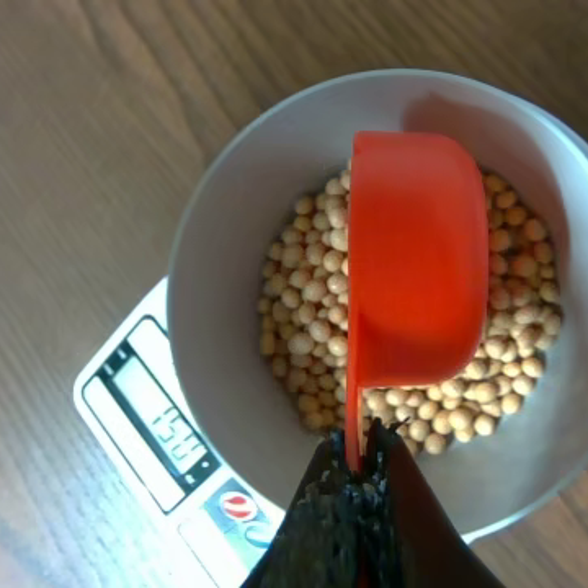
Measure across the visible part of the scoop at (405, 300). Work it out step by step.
Actual size: about 2.9 cm
Opposite edges: (348, 300), (486, 302)
Size in pixels = sqrt((486 - 348)^2 + (302 - 300)^2) = 138 px
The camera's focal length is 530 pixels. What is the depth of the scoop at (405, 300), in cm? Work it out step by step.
Distance from the camera = focal length * actual size / size in pixels = 530 * 2.9 / 138 = 11.1 cm
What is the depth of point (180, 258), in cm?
14.7
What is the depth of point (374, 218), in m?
0.108
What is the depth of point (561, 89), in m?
0.203
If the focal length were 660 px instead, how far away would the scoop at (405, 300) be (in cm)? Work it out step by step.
Distance from the camera = focal length * actual size / size in pixels = 660 * 2.9 / 138 = 13.9 cm
